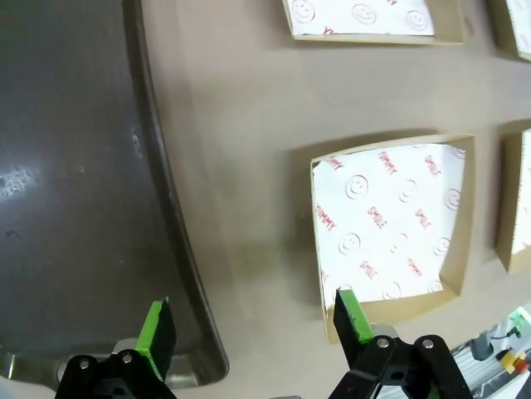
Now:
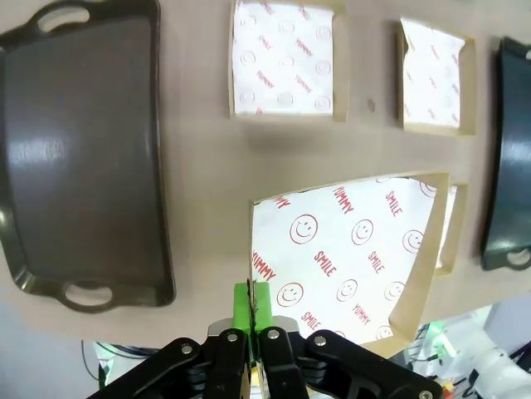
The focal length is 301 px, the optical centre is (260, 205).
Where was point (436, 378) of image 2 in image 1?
[510, 350]
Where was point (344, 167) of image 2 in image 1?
[455, 117]
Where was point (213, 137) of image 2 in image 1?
[254, 88]
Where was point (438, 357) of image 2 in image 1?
[516, 330]
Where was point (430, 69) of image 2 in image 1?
out of view
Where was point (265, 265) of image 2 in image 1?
moved
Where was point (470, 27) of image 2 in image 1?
out of view
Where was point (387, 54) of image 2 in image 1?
out of view
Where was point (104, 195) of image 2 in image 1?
[75, 228]
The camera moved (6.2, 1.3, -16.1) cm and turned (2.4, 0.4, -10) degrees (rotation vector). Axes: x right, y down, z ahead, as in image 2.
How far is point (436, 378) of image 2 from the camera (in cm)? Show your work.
Match in image 1: (510, 350)
Lens distortion: too large to triangulate
Estimated depth ≈ 67.8 cm
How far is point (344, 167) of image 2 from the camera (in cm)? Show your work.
Match in image 1: (455, 117)
Lens distortion: too large to triangulate
Estimated depth ≈ 36.9 cm
